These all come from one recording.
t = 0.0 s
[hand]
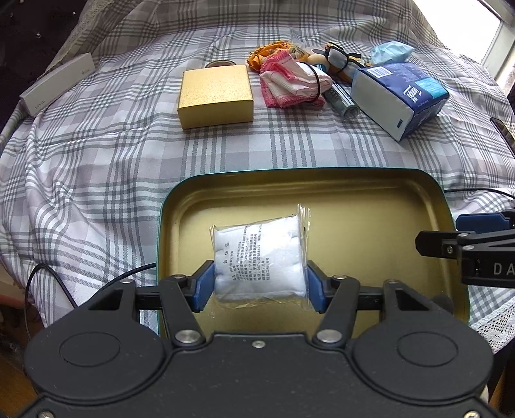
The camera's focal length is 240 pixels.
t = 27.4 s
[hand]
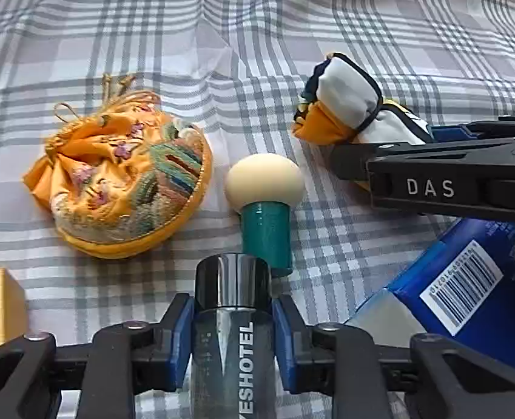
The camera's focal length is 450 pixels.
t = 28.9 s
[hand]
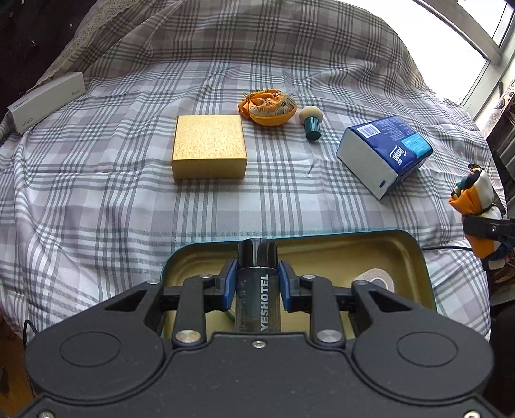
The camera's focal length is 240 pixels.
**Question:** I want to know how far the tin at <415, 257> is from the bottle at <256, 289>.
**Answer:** 25.4 centimeters

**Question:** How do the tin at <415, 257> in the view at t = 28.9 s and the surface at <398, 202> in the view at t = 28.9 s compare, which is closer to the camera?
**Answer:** The tin at <415, 257> in the view at t = 28.9 s

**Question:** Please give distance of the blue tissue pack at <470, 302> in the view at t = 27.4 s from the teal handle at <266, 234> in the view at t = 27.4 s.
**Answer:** 9.5 centimeters

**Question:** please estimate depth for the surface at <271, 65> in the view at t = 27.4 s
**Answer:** 30.3 centimeters

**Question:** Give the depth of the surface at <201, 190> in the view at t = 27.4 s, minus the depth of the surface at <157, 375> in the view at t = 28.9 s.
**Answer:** 15.5 centimeters

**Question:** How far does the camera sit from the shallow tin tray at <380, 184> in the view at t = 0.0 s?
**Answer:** 25.4 centimeters

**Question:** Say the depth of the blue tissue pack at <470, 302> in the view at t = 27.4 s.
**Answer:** 16.4 centimeters

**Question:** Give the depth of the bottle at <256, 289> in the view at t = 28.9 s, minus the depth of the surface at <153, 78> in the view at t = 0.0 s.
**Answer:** -21.4 centimeters

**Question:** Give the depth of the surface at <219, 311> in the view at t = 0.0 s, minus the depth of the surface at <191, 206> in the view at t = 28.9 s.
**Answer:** -7.4 centimeters

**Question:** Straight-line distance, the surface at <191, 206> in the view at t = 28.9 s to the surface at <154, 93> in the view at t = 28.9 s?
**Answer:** 27.4 centimeters

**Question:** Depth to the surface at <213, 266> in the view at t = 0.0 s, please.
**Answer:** 14.0 centimeters

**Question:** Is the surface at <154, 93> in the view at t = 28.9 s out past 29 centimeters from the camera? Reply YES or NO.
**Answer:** YES

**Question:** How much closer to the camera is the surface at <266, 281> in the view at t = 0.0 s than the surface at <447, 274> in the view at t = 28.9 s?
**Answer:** 13.6 centimeters

